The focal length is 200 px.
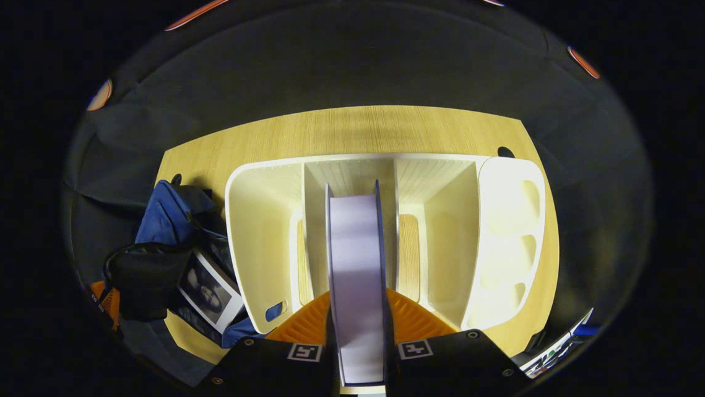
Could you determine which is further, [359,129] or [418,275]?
[359,129]

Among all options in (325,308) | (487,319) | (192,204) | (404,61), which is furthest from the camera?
(192,204)

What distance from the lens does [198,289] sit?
261mm

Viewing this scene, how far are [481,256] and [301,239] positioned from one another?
10.69 inches

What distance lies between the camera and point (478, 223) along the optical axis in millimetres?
159

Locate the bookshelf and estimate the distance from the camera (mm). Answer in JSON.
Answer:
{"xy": [263, 228], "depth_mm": 245}

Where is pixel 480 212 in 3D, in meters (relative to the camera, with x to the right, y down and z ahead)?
(0.119, 0.013, 0.158)

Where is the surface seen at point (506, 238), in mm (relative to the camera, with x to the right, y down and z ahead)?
(161, 45, 158)

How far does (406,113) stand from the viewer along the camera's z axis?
0.362 m

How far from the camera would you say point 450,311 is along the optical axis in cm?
19.6

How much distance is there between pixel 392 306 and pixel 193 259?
1.208 ft

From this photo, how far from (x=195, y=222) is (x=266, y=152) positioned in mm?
206

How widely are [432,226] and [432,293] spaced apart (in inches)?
4.94

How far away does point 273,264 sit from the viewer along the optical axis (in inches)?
10.45

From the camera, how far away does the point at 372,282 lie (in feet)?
0.396

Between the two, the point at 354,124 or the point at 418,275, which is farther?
the point at 354,124

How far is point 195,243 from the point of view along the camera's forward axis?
10.83 inches

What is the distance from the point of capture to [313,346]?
64mm
